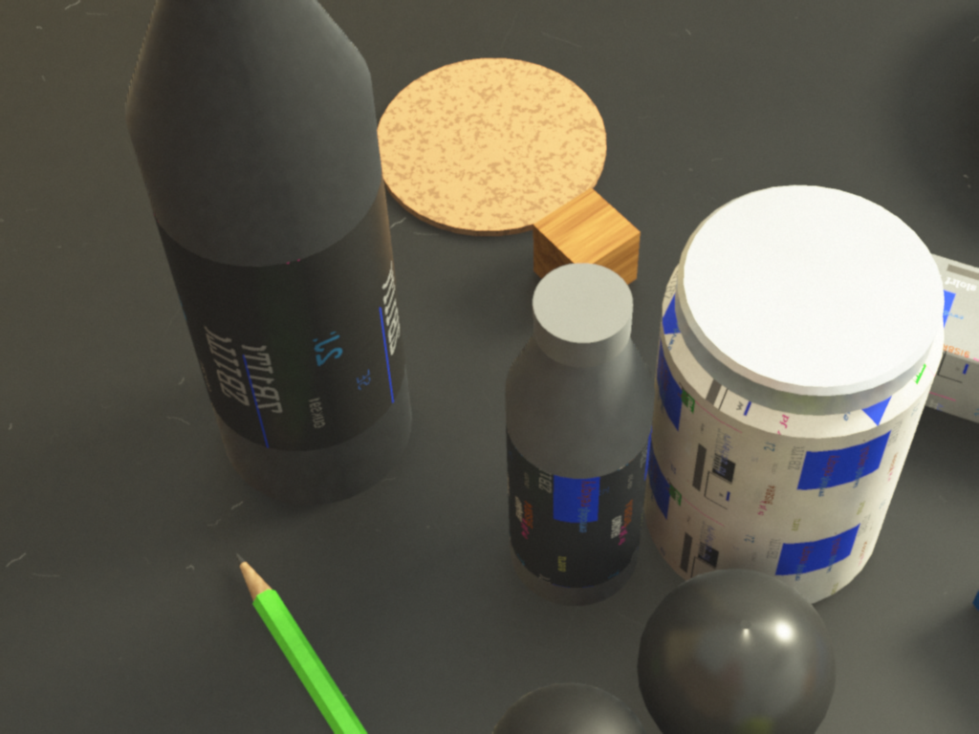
When the ball at (736, 658) and the cube at (586, 238) are compared by camera distance, the farther is the cube.
When pixel (861, 187) and the jar at (789, 386) are compared by camera distance, the farther is pixel (861, 187).
When pixel (793, 506) and pixel (570, 244) are compared by camera distance, the farther is pixel (570, 244).
When pixel (739, 351) and pixel (120, 188) are compared by camera distance, the farther is pixel (120, 188).
When pixel (105, 127) and the bottle at (577, 439) are compared by camera distance, the farther is pixel (105, 127).
The distance from the camera to pixel (740, 479) is 52.7 cm.
